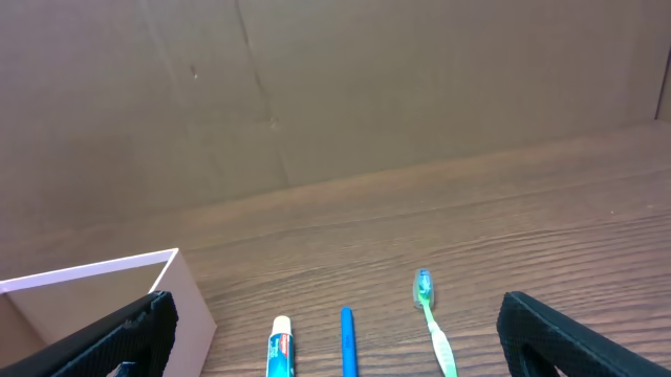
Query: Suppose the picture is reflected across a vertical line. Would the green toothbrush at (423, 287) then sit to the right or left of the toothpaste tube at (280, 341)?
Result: left
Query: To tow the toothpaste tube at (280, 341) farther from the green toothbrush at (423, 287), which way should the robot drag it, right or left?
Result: left
